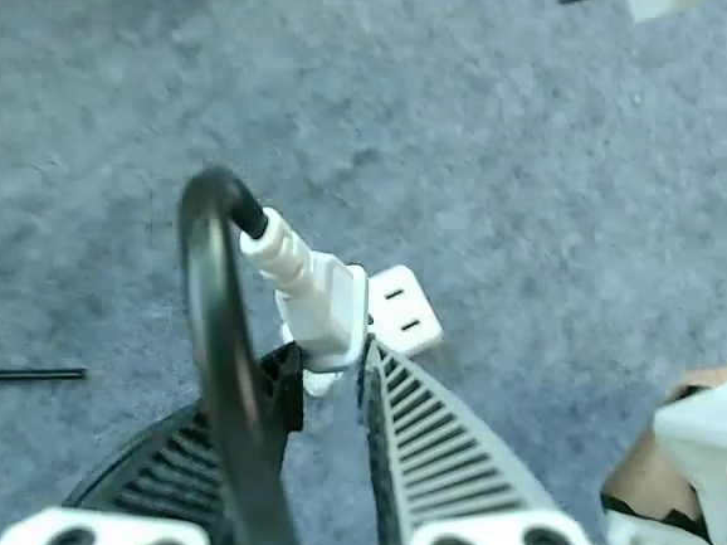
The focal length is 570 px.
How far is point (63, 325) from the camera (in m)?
0.198
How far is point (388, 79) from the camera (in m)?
0.219
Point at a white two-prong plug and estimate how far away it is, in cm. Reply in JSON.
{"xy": [313, 297], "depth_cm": 11.9}
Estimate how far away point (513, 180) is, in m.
0.213
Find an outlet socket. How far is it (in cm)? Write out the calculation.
Pixel: (405, 310)
Opposite edges: (377, 274), (418, 354)
Size in pixels = √((418 − 377)² + (354 − 274)²) = 90 px
Physical size ≈ 3.1 cm
Distance from the camera = focal length × physical size / size in pixels = 570 × 3.1 / 90 = 19.6 cm
